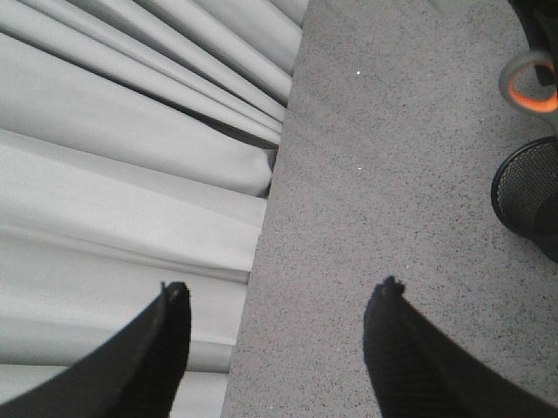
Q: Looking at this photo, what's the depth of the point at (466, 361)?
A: Estimated at 7.8 centimeters.
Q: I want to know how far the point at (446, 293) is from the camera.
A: Its depth is about 45.9 centimeters.
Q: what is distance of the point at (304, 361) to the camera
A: Roughly 55.3 centimeters from the viewpoint.
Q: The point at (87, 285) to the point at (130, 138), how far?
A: Looks like 20.6 centimeters.
